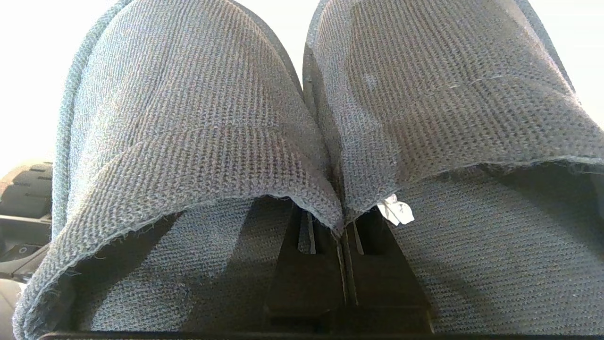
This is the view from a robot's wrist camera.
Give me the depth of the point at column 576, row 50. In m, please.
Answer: 0.376 meters
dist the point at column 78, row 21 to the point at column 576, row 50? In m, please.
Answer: 0.627 meters
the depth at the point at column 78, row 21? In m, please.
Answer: 0.381 meters
